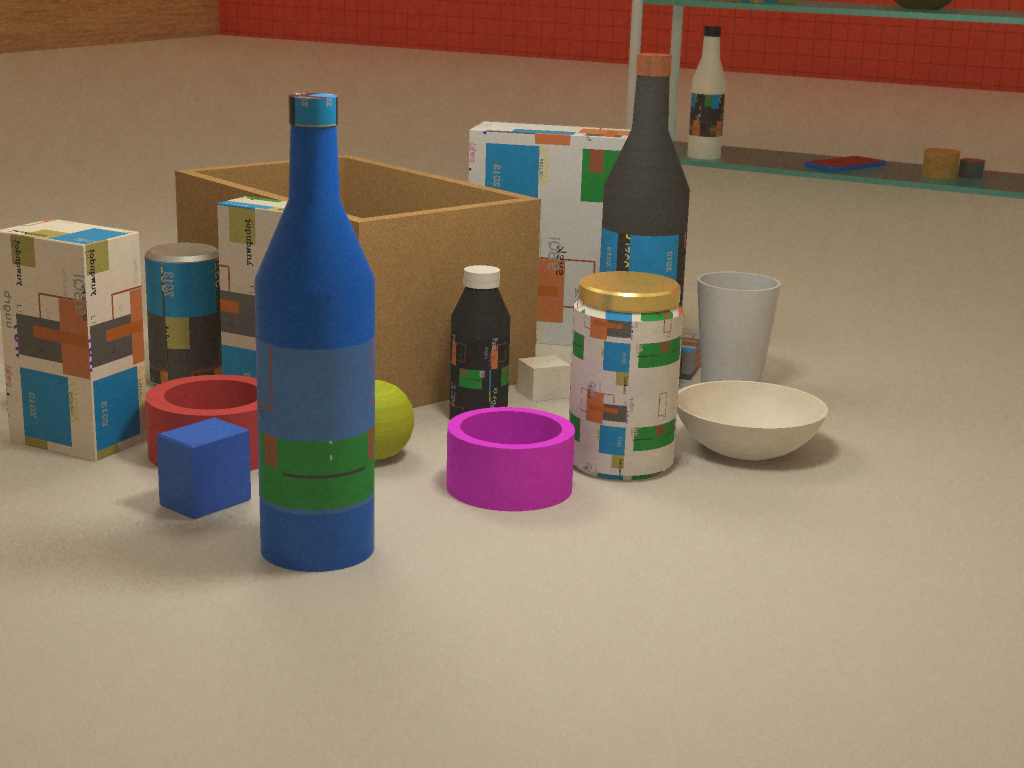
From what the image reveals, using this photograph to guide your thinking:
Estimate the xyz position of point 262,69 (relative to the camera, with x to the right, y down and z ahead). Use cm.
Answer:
(-68.5, -86.4, 406.5)

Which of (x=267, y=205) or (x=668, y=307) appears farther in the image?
(x=267, y=205)

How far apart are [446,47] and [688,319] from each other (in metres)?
3.38

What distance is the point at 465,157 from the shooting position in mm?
2662

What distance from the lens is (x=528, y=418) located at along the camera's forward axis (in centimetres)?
113.5

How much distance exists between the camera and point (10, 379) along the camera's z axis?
1159 millimetres

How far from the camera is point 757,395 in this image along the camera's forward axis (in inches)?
49.43

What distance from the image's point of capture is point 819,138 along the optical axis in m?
3.05

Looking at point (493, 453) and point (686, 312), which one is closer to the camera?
point (493, 453)

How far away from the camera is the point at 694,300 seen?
1691mm

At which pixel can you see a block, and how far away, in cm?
[543,378], 131.2 cm

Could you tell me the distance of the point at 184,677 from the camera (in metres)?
0.82

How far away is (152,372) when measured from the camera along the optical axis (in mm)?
1318

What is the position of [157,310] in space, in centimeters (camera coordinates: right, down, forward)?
(-31.0, -6.4, 129.3)

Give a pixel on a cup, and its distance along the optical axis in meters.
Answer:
(735,324), 1.304 meters

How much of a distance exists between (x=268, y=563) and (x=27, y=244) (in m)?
0.34

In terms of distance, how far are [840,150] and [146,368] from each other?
1.86m

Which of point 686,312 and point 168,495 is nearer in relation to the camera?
point 168,495

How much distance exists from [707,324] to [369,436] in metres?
0.46
